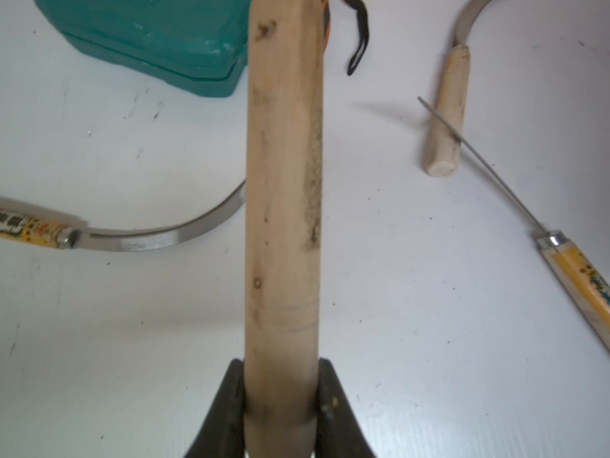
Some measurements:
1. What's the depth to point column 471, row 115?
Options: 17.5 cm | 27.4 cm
27.4 cm
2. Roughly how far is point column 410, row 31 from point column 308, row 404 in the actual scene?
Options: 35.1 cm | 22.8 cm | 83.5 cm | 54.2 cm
35.1 cm
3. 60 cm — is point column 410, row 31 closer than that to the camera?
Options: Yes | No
Yes
